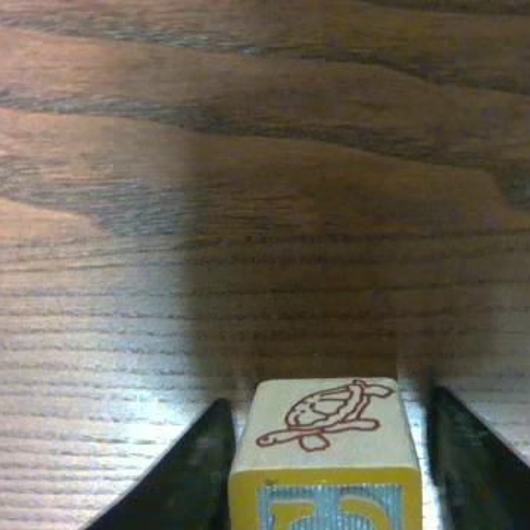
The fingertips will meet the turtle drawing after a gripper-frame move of zero centimetres to the right, one centimetre up and zero centimetres back.
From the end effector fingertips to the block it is two centimetres.
